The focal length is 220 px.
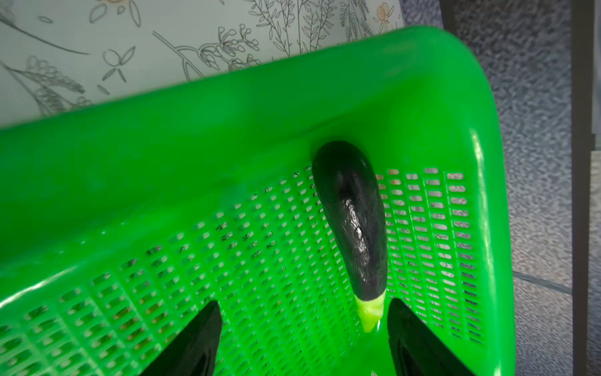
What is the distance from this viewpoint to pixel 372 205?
0.456 ft

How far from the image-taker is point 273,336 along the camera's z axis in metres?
0.167

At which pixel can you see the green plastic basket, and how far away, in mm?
[481, 156], 107 mm

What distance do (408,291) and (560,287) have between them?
0.224 m

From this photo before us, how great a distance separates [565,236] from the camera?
0.742 ft

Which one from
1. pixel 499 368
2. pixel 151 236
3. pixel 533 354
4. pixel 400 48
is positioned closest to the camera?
pixel 400 48

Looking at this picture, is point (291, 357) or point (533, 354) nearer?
point (291, 357)

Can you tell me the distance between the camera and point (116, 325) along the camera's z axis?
0.116 m

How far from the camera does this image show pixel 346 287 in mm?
201

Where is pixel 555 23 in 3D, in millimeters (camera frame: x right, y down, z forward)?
(188, -114, 161)

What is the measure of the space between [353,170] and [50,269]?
0.150 meters

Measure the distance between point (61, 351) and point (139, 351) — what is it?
0.032 meters

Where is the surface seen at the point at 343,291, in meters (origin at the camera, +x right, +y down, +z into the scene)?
(0.038, 0.084, 0.199)

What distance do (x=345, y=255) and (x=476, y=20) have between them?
8.73 inches

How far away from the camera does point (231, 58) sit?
130 mm

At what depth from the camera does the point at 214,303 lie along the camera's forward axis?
3.60 inches

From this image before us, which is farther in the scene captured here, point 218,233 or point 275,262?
point 275,262

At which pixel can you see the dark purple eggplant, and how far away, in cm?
[352,219], 14.0 cm

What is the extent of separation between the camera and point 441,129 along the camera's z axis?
0.364ft
